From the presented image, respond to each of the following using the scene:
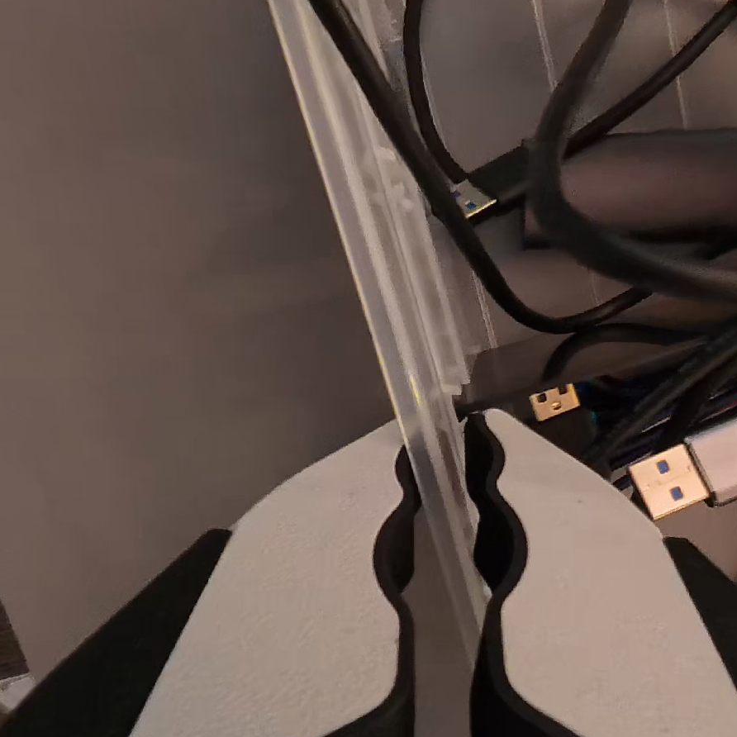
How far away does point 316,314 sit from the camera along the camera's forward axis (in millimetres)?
216

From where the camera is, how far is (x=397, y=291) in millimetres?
118

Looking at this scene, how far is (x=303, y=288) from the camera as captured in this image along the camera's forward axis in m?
0.216

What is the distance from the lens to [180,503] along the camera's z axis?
0.764ft

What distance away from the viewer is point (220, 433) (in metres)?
0.227

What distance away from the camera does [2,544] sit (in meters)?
0.246

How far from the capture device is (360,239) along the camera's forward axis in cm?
11.6

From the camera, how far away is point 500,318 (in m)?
0.201

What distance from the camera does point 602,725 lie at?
6.2 centimetres

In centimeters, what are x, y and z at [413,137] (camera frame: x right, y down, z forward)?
(0.9, -3.7, 11.6)

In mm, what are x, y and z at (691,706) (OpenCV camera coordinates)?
(34, 36, 62)

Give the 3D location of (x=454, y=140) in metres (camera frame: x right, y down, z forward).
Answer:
(0.027, -0.064, 0.203)
